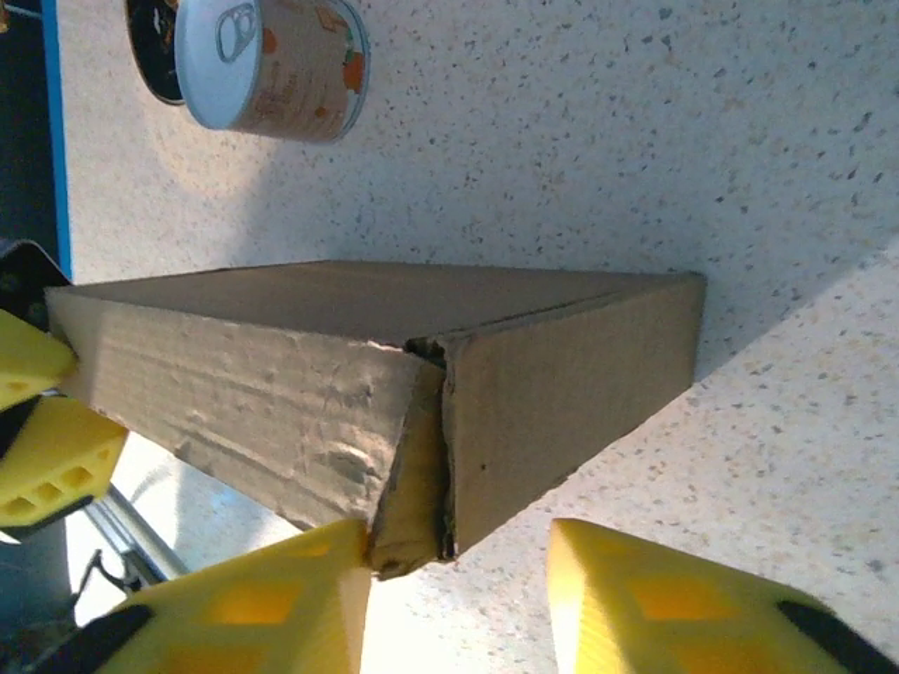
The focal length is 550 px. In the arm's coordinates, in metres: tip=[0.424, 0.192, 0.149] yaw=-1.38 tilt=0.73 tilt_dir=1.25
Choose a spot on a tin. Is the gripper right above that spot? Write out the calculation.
Tin: at (274, 70)
Spot straight below the gripper: (488, 528)
Gap right in the image ≈ -0.165 m
Gap up in the image ≈ 0.136 m
Image right, in the arm's axes = (cos(yaw), sin(yaw)) = (cos(-1.38), sin(-1.38)) = (0.190, -0.982)
Image up, in the arm's axes = (-sin(yaw), cos(yaw)) = (0.982, 0.190)
Move = gap right × image right + gap up × image up = -0.165 × (0.190, -0.982) + 0.136 × (0.982, 0.190) = (0.102, 0.188) m
New position = tip + move = (0.424, 0.192) + (0.102, 0.188) = (0.526, 0.380) m
Length of the move = √(0.102² + 0.188²) = 0.214 m
Lined up (within 0.02 m)? 0.214 ≥ 0.02, so no
